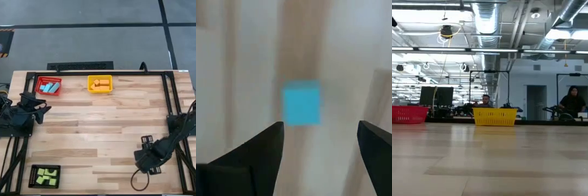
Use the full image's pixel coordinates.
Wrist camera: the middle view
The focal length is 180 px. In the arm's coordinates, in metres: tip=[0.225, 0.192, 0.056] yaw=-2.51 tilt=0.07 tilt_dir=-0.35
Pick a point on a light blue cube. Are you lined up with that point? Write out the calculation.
Light blue cube: at (302, 103)
Spot straight below the gripper: (320, 109)
Offset right in the image ≈ -0.015 m
Offset up in the image ≈ 0.005 m
Image right, in the arm's axes = (cos(yaw), sin(yaw)) = (cos(-2.51), sin(-2.51)) = (-0.807, -0.590)
Image up, in the arm's axes = (-sin(yaw), cos(yaw)) = (0.590, -0.807)
Move = offset right × image right + offset up × image up = -0.015 × (-0.807, -0.590) + 0.005 × (0.590, -0.807) = (0.015, 0.005) m
Target = tip + move = (0.225, 0.192) + (0.015, 0.005) = (0.240, 0.197) m
Length of the move = √(0.015² + 0.005²) = 0.016 m
Lined up (within 0.02 m)? 0.016 < 0.02, so yes
